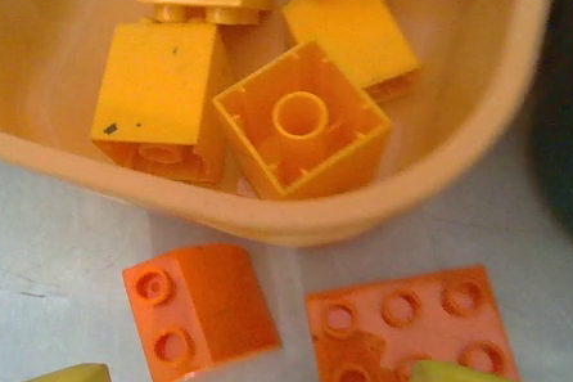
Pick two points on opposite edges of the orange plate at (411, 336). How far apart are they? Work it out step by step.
Actual size ≈ 4.8 cm
Opposite edges: (316, 360), (503, 323)
Apparent size = √((503 − 316)² + (360 − 323)²) = 191 px
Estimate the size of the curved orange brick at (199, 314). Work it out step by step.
Actual size ≈ 3.1 cm
Opposite edges: (177, 250), (218, 365)
Apparent size = √((218 − 177)² + (365 − 250)²) = 122 px
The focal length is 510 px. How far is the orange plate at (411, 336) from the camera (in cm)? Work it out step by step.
Depth = focal length × actual size / apparent size = 510 × 4.8 / 191 = 12.8 cm
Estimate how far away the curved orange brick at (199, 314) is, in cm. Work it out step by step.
Depth = focal length × actual size / apparent size = 510 × 3.1 / 122 = 13.0 cm
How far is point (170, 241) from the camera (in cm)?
16.5
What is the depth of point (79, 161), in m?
0.103
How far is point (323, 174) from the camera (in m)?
0.118
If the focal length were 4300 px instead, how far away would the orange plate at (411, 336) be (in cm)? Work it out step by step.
Depth = focal length × actual size / apparent size = 4300 × 4.8 / 191 = 108.1 cm
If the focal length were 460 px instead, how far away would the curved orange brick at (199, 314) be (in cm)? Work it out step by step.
Depth = focal length × actual size / apparent size = 460 × 3.1 / 122 = 11.7 cm
